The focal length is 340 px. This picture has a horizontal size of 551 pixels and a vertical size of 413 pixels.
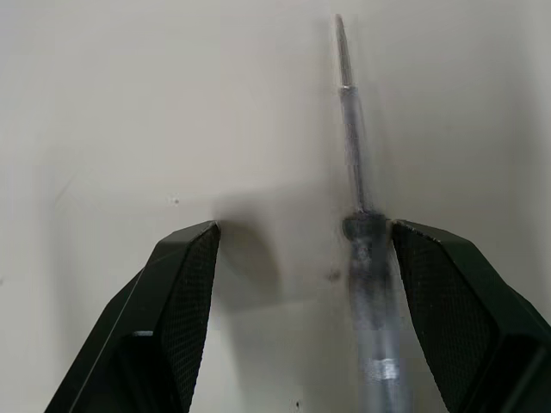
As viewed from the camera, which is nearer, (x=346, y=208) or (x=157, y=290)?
(x=157, y=290)

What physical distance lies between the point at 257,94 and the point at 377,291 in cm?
7.0

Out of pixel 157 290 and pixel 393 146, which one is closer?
pixel 157 290

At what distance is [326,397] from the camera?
0.10 m

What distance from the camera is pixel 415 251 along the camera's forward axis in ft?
0.29

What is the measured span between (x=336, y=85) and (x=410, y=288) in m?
0.06

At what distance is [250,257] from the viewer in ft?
0.34

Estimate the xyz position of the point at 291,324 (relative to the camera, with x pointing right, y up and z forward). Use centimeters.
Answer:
(0.3, -3.5, 10.1)

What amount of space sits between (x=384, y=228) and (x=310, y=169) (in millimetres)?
28

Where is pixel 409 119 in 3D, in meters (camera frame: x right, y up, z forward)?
(0.039, 0.027, 0.102)

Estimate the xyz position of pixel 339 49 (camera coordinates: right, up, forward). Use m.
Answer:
(0.019, 0.049, 0.104)

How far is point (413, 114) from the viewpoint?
0.10 metres

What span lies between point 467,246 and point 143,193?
0.292 feet

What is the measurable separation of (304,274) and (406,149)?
0.160 ft

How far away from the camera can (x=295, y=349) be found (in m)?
0.10

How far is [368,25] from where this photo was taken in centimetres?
10.4

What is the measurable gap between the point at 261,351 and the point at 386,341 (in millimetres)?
37

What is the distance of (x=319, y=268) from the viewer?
100 mm

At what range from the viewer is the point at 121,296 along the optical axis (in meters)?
0.07

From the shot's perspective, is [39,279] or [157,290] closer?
[157,290]

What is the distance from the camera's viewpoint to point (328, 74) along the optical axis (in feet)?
0.34
